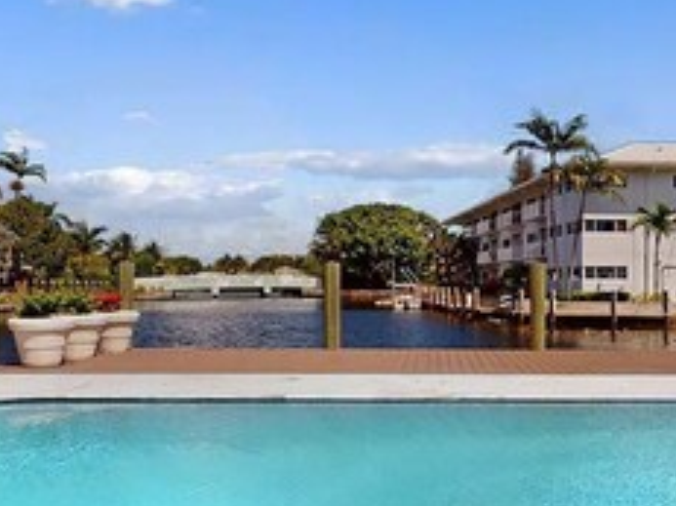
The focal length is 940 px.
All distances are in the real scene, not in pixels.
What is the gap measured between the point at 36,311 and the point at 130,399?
4.40 m

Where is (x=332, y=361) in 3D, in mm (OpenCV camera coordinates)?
(-50, 1707, 14991)

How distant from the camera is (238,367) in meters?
14.3

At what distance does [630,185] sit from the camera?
47361mm

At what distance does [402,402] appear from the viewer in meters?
10.8

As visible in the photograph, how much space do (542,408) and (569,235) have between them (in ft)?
133

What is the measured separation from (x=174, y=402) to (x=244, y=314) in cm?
5285

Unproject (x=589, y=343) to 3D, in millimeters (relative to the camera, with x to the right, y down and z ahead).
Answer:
(9571, 3440, 34921)

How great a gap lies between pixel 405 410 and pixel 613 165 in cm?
3900

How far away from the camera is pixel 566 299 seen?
44.6m

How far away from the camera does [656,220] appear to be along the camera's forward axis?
4572 cm

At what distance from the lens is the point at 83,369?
14034 mm

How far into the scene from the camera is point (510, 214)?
6102 cm

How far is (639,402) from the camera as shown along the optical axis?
10.4m

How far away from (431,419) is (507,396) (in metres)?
1.21

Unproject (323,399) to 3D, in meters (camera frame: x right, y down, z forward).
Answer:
(-0.14, 1.67, 10.84)

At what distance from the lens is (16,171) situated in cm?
6924
